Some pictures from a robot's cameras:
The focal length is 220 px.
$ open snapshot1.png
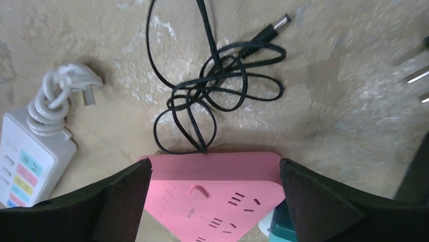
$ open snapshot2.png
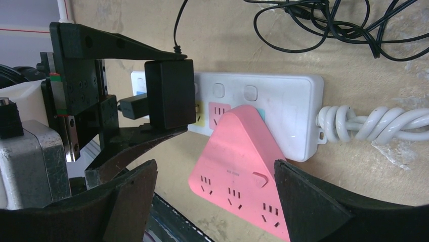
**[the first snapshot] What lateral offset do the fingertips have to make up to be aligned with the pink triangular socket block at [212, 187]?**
0.1 inches left

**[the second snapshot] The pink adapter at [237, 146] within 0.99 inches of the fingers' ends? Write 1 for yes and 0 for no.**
0

